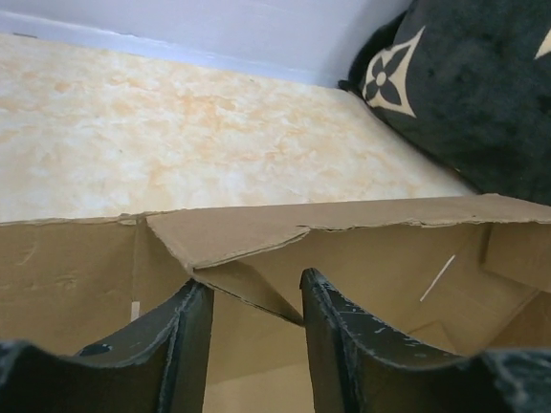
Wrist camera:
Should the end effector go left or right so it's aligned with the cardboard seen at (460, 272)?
Easy: right.

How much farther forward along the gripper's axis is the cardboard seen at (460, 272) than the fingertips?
Close to 90 millimetres.

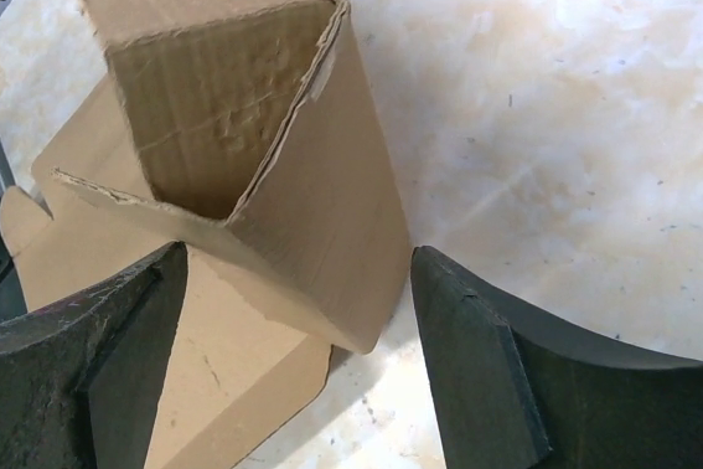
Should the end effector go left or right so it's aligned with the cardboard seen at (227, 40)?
Easy: left.

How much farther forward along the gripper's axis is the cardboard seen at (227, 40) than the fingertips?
Close to 29 millimetres.

